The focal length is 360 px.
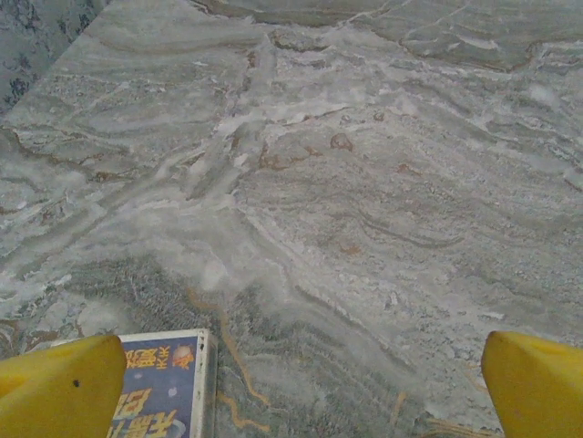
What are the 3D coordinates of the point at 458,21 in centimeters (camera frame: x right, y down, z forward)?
(13.6, -16.5, 29.5)

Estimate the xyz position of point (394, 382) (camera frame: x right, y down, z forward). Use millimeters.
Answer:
(38, 63, 138)

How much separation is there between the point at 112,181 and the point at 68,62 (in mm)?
152

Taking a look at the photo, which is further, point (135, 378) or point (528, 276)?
point (528, 276)

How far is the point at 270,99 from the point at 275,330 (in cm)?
16.0

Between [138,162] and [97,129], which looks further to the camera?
[97,129]

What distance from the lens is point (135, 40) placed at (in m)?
0.301

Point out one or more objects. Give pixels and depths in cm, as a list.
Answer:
- blue printed card [167,382]: 12.4 cm

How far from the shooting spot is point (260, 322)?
154 millimetres

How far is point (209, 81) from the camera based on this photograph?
0.854 feet

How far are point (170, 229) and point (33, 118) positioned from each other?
0.500ft

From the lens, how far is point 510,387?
8.1 centimetres

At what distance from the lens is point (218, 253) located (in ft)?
0.575

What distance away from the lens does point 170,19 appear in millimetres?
321

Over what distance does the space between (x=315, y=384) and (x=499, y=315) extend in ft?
0.273

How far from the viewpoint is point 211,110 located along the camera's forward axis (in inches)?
9.45

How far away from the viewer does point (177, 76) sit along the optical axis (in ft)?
0.874

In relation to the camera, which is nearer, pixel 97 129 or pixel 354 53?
pixel 97 129
